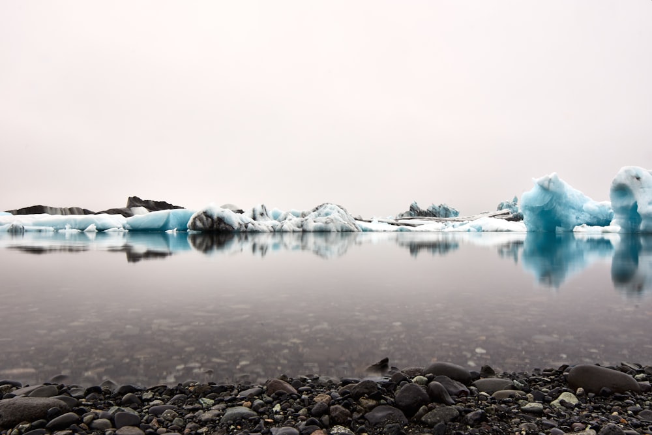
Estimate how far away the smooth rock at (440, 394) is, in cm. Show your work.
Opposite edges: (431, 381), (450, 405)
Physical size ≈ 18.8 cm
Size in the image = sqrt((450 - 431)^2 + (405 - 381)^2) = 31 px
Focal length ≈ 370 px
Distance from the camera = focal length * physical size / size in the image = 370 * 18.8 / 31 = 224.4 cm
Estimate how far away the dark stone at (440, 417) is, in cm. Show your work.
Opposite edges: (420, 420), (458, 411)
Physical size ≈ 22.6 cm
Size in the image = sqrt((458 - 420)^2 + (420 - 411)^2) = 39 px
Distance from the camera = focal length * physical size / size in the image = 370 * 22.6 / 39 = 214.4 cm
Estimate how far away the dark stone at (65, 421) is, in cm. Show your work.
Opposite edges: (48, 429), (77, 414)
Physical size ≈ 18.0 cm
Size in the image = sqrt((77 - 48)^2 + (429 - 414)^2) = 33 px
Distance from the camera = focal length * physical size / size in the image = 370 * 18.0 / 33 = 201.8 cm
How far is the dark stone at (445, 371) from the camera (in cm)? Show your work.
Opposite edges: (426, 368), (471, 380)
Physical size ≈ 34.2 cm
Size in the image = sqrt((471 - 426)^2 + (380 - 368)^2) = 47 px
Distance from the camera = focal length * physical size / size in the image = 370 * 34.2 / 47 = 269.2 cm
